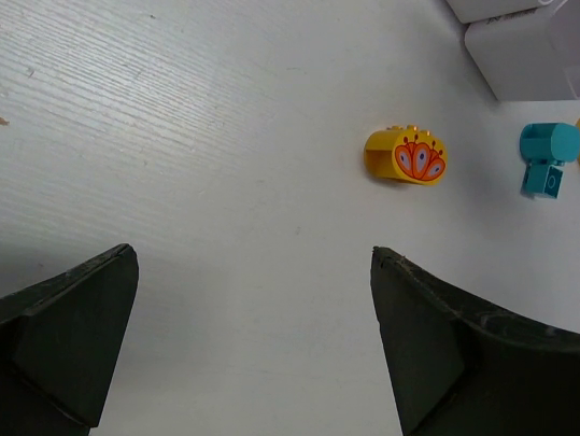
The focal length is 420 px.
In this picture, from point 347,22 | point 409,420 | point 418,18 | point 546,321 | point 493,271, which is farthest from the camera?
point 546,321

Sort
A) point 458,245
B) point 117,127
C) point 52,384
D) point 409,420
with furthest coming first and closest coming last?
point 458,245
point 117,127
point 409,420
point 52,384

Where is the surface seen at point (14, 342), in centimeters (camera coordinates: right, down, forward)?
(-5.2, 2.4, 7.7)

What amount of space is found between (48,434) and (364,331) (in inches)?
12.13

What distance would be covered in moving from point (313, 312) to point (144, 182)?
16.7 cm

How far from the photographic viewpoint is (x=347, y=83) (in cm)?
32.2

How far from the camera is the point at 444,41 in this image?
0.373m

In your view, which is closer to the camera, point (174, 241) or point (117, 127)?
point (117, 127)

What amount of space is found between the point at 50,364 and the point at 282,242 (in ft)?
0.742

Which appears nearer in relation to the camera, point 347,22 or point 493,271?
point 347,22

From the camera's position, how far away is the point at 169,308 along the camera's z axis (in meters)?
0.270

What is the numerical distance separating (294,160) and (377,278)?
0.177 metres

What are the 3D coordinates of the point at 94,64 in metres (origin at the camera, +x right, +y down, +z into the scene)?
(-0.108, -0.085, 0.225)

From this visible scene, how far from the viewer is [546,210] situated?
50.7cm

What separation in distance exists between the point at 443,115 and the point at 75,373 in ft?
1.206

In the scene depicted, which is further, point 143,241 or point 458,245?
point 458,245

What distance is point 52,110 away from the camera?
0.713ft

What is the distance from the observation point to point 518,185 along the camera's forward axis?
467mm

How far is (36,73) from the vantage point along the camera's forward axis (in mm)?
211

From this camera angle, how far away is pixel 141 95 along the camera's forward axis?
0.241m

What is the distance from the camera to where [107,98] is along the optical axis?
23.1cm

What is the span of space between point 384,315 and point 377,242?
0.235 metres

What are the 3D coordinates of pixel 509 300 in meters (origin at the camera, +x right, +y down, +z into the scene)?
(0.249, 0.094, 0.492)
